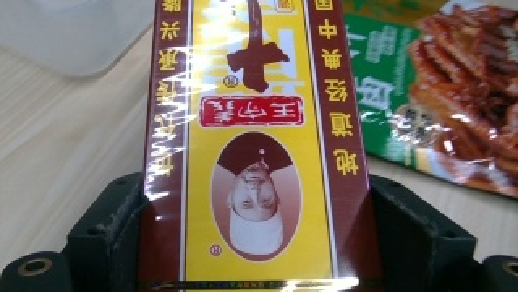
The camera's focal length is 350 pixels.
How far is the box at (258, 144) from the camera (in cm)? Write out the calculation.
True size ≈ 5.5 cm
Edges: (148, 144), (361, 144)
Size in pixels = 361 − 148 = 213 px
Distance = focal length × true size / size in pixels = 350 × 5.5 / 213 = 9.0 cm
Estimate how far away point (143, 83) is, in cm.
20.6
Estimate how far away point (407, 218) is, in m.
0.073
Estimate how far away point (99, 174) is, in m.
0.175
